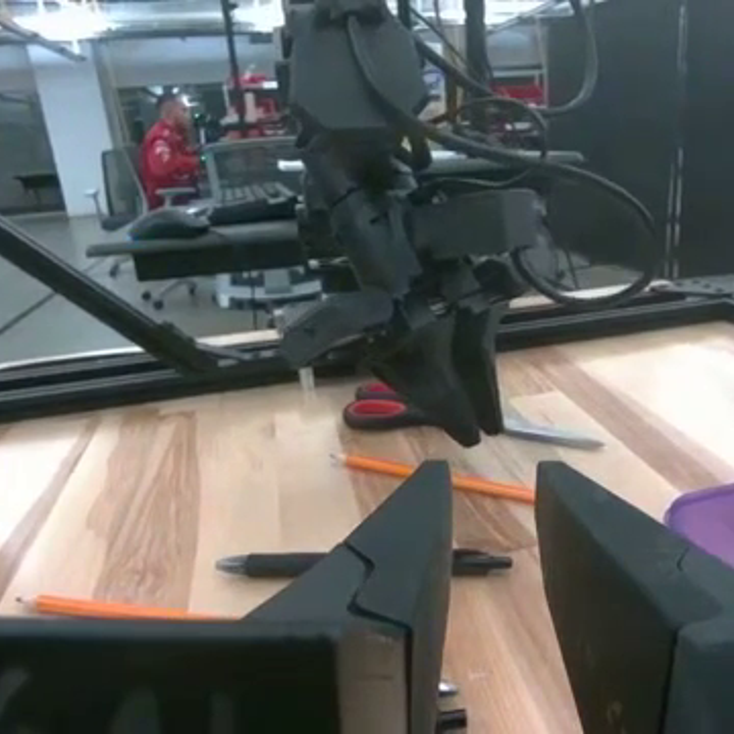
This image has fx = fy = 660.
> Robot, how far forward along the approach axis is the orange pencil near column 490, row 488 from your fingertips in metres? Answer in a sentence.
The approach-axis offset between the TCP and the orange pencil near column 490, row 488 is 0.241 metres.
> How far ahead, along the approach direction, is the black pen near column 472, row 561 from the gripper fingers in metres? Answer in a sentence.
In the gripper's forward direction, the gap from the tips to the black pen near column 472, row 561 measures 0.169 metres.
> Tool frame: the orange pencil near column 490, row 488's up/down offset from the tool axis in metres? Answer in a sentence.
Seen from the wrist camera, the orange pencil near column 490, row 488 sits off the gripper axis vertically, at 0.144 metres down.
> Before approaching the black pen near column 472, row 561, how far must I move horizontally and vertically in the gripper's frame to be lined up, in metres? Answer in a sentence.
To center the black pen near column 472, row 561 on the tool axis, the gripper moves 0.010 metres right and 0.141 metres down.
